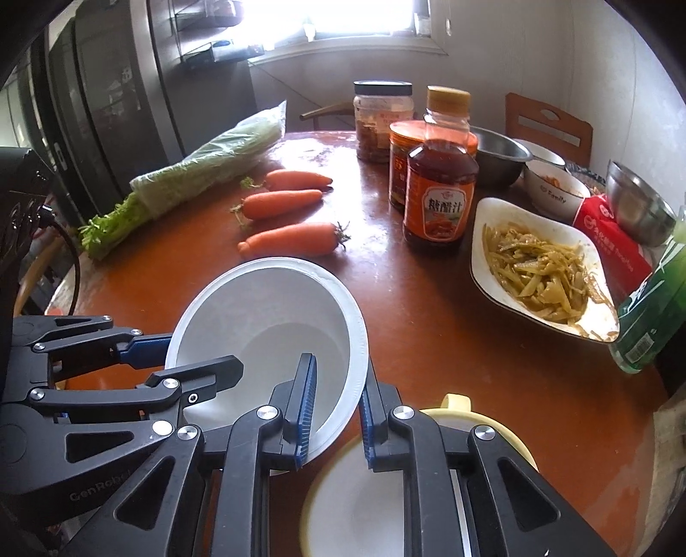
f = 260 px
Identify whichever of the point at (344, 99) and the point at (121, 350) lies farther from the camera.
The point at (344, 99).

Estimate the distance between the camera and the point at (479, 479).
0.053 meters.

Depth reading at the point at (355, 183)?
0.353 meters.

